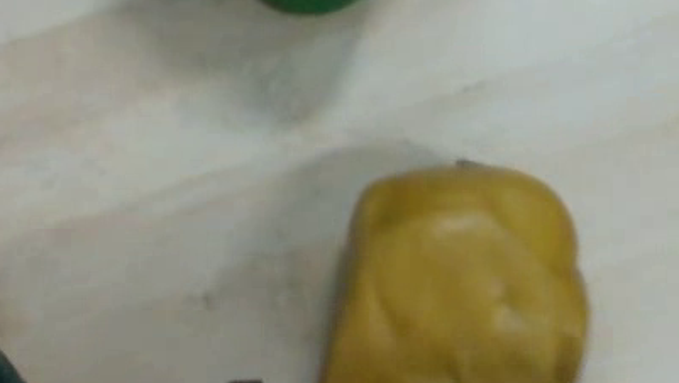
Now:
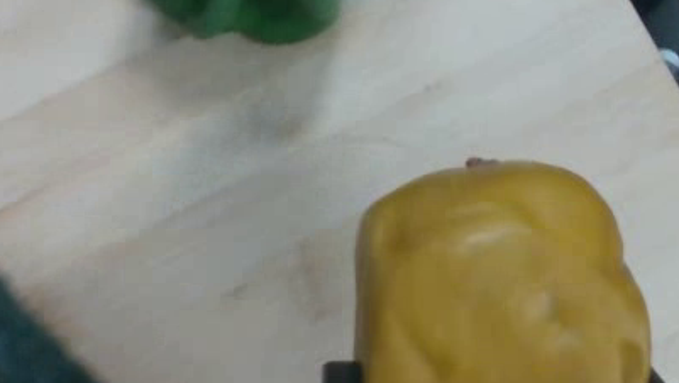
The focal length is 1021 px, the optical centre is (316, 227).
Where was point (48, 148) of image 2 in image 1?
[11, 97]
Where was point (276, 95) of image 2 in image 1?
[288, 73]
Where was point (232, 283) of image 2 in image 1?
[205, 286]
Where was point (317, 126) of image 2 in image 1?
[330, 116]
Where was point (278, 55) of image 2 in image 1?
[297, 26]
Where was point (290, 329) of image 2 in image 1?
[265, 350]
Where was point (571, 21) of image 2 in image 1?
[645, 34]
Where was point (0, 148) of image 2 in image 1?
out of view
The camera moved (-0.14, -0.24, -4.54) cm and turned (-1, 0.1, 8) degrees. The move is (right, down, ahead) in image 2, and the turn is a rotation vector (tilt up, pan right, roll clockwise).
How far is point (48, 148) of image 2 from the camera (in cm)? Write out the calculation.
In image 1: (11, 97)
Lens distortion: small
Corrected for the turn = (11, 97) rotated by (1, -0.1, -8) degrees = (-8, 123)
Parallax in x = -8 − 48 = -56 px
Pixels from centre = -8 − 316 = -324 px
Depth = (focal length × move right − pixels from centre × move ahead) ÷ parallax = (1021 × (-0.14) − (-324) × (-4.54)) ÷ (-56) = (-142.94 − 1470.96) ÷ (-56) = -1613.9 ÷ (-56) = 28.8 cm
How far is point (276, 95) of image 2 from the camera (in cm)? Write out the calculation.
In image 1: (288, 73)
Lens distortion: small
Corrected for the turn = (288, 73) rotated by (1, -0.1, -8) degrees = (264, 60)
Parallax in y = 60 − 95 = -35 px
Pixels from centre = 60 − 227 = -167 px
Depth = (focal length × move down − pixels from centre × move ahead) ÷ parallax = (1021 × (-0.24) − (-167) × (-4.54)) ÷ (-35) = (-245.04 − 758.18) ÷ (-35) = -1003.22 ÷ (-35) = 28.7 cm
